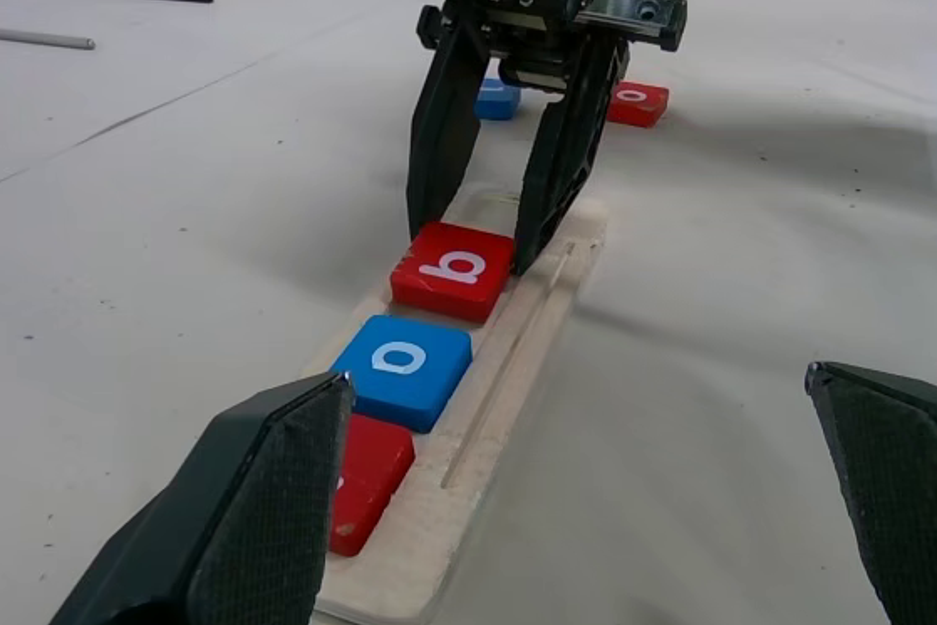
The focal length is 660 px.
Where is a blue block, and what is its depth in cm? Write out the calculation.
Position in the image: (404, 364)
Endpoints: (345, 351), (455, 386)
Apparent size = sqrt((455 - 345)**2 + (386 - 351)**2) = 115 px
Physical size ~ 3.2 cm
Depth = focal length * physical size / apparent size = 660 * 3.2 / 115 = 18.4 cm
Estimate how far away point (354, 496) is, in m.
0.142
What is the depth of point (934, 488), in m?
0.073
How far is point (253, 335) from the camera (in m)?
0.192
